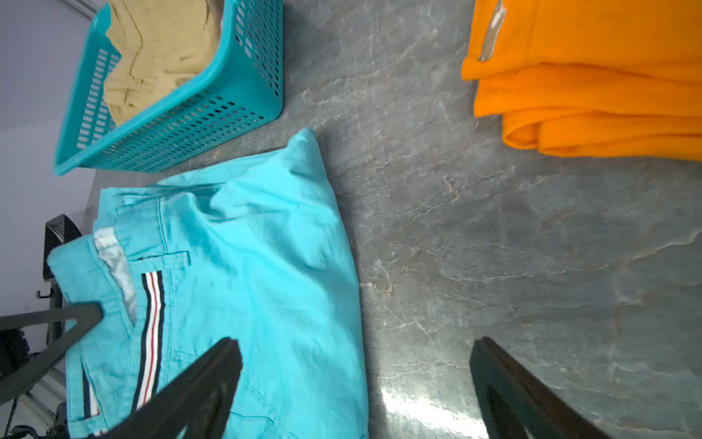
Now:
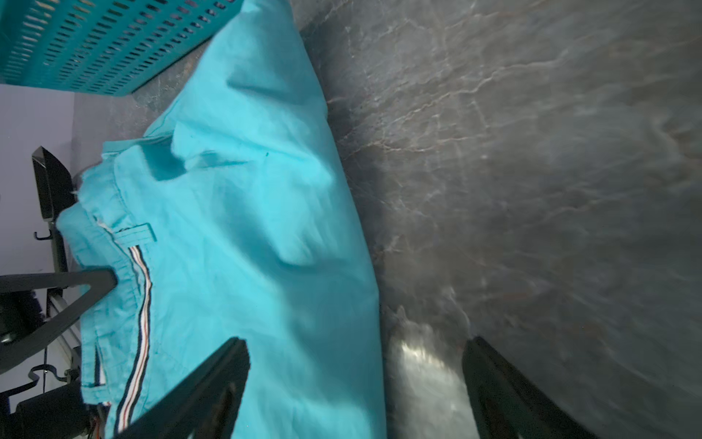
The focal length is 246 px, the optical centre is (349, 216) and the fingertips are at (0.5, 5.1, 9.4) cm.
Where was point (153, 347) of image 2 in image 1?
[168, 356]
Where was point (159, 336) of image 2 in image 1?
[176, 345]
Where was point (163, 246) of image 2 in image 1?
[199, 268]
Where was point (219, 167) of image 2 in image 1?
[265, 213]
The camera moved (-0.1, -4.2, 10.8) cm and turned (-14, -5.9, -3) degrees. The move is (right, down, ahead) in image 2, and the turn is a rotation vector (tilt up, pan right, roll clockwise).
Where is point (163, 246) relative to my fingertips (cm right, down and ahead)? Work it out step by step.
Match in image 1: (199, 268)
Lens distortion: small
With the camera's turn undone = (199, 268) rotated by (14, 5.9, 3) degrees = (233, 199)
Shift in x = 233 - 163 = 70 px
Pixels from centre = 233 - 349 = -116 px
Depth = (focal length · move right - pixels from centre · move ahead) / shift = (246 · (-0.1) - (-116) · 10.8) / 70 = (-24.6 - (-1252.8)) / 70 = 1228.2 / 70 = 17.5 cm
Right of the camera = (x - centre x) · depth / focal length = (163 - 349) · 17.5 / 246 = -13.2 cm
Down from the camera = (y - centre y) · depth / focal length = (246 - 216) · 17.5 / 246 = 2.1 cm
Offset = (right, down, depth) - fingertips = (-13.2, 2.1, 17.5) - (0.5, 5.1, 9.4) = (-13.7, -3.0, 8.1) cm
Between the fingers? no
